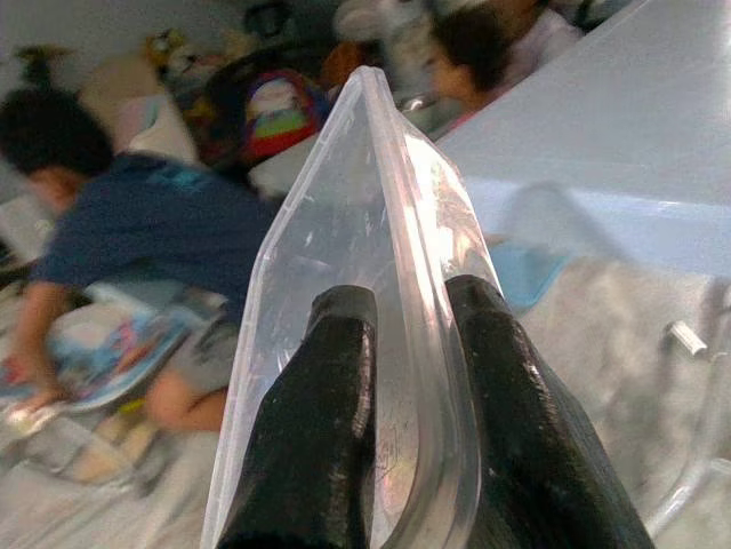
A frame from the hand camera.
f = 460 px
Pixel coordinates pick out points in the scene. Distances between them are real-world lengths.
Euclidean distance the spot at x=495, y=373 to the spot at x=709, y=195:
21.0 cm
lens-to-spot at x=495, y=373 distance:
6.4 cm
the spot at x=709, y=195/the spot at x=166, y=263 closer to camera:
The spot at x=709, y=195
